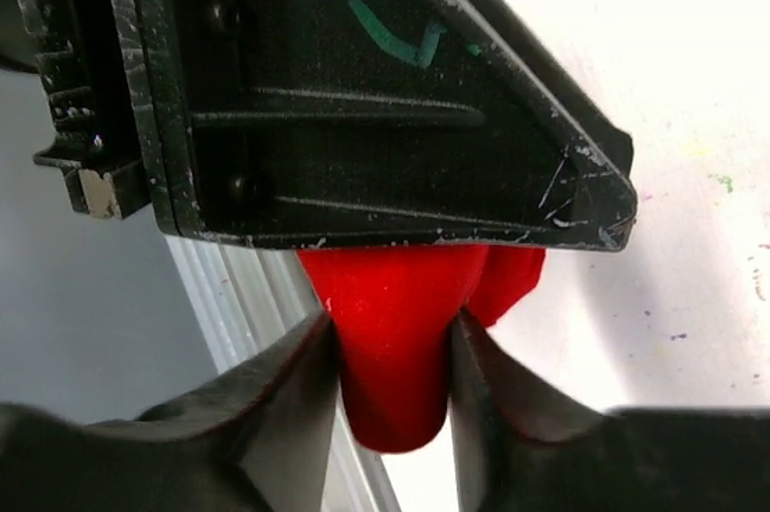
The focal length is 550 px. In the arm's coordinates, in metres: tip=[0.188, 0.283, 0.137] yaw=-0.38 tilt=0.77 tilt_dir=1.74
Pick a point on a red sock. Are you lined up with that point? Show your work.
Red sock: at (396, 348)
Spot straight below the gripper: (524, 228)
Offset right in the picture ~ 0.015 m (measured in the arm's xy plane; from this camera angle, the point appears left of the landing spot)
Offset up in the picture ~ 0.004 m
Picture right, in the arm's axes = (cos(yaw), sin(yaw)) = (cos(-0.38), sin(-0.38)) = (0.929, -0.371)
Picture up, in the arm's axes = (-sin(yaw), cos(yaw)) = (0.371, 0.929)
Move = offset right * picture right + offset up * picture up = 0.015 * (0.929, -0.371) + 0.004 * (0.371, 0.929) = (0.015, -0.002) m
New position = tip + move = (0.188, 0.283) + (0.015, -0.002) = (0.203, 0.281) m
Length of the move = sqrt(0.015**2 + (-0.002)**2) = 0.015 m
Lined up (within 0.02 m)? 0.015 < 0.02, so yes
